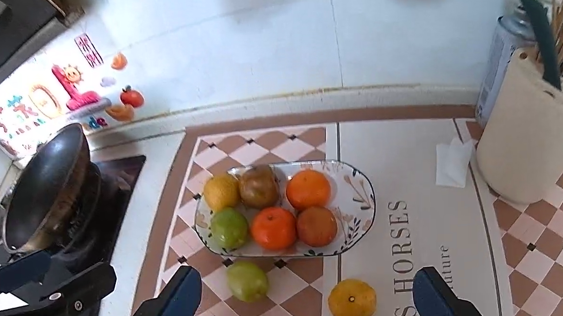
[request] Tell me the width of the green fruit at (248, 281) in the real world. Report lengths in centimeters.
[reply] Just about 5.2 cm.
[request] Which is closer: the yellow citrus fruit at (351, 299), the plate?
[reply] The yellow citrus fruit, I think.
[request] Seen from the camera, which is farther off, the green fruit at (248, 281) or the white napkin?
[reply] Farther: the white napkin
